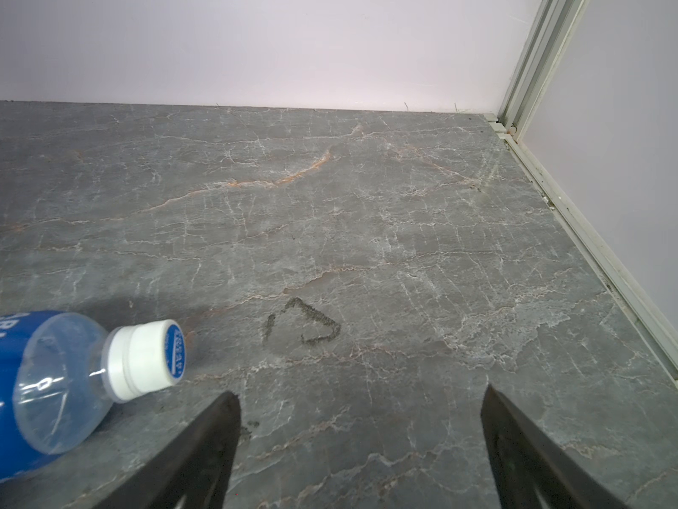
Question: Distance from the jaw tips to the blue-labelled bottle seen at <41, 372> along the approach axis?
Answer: Approx. 21 millimeters.

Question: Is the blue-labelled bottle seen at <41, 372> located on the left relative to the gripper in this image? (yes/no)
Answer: yes

